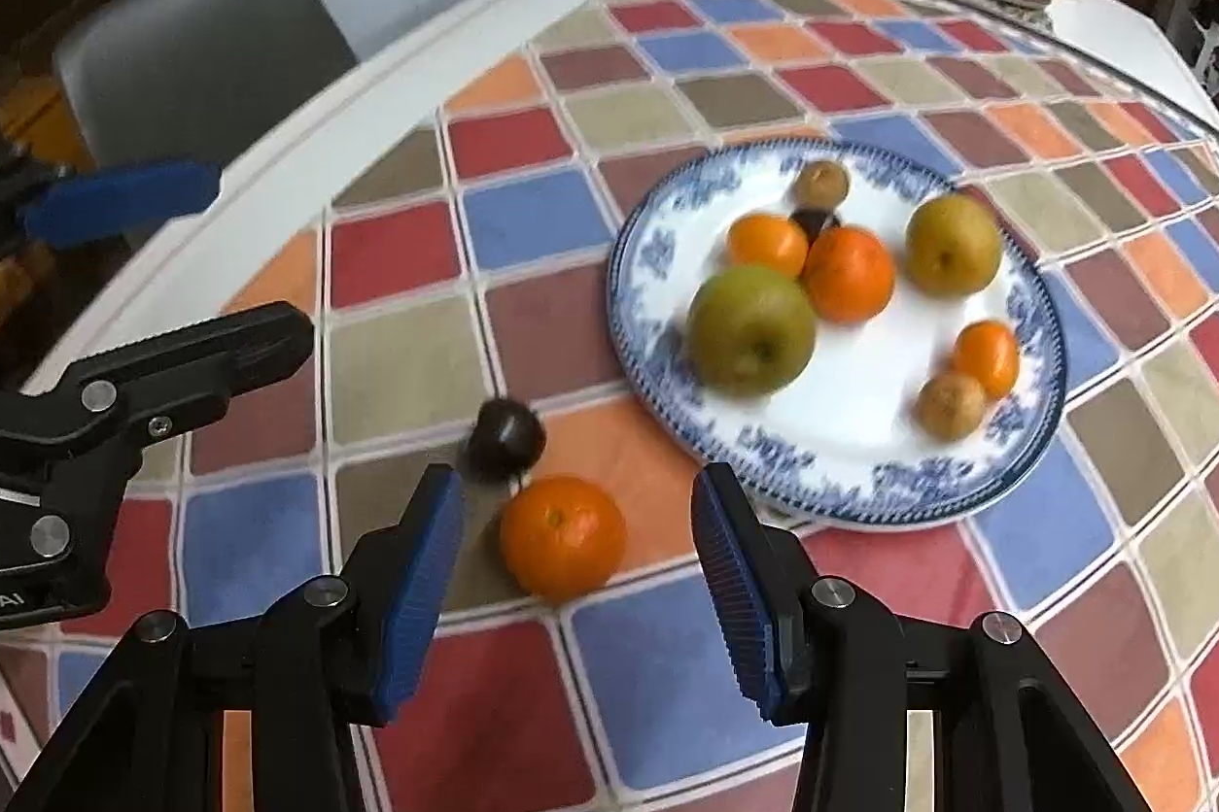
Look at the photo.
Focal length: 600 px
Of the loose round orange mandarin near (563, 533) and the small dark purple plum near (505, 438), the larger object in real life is the loose round orange mandarin.
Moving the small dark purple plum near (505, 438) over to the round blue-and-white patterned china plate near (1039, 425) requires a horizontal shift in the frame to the right.
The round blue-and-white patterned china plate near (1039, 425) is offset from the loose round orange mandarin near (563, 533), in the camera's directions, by 19.3 centimeters to the right, 2.0 centimeters up and 1.8 centimeters forward.
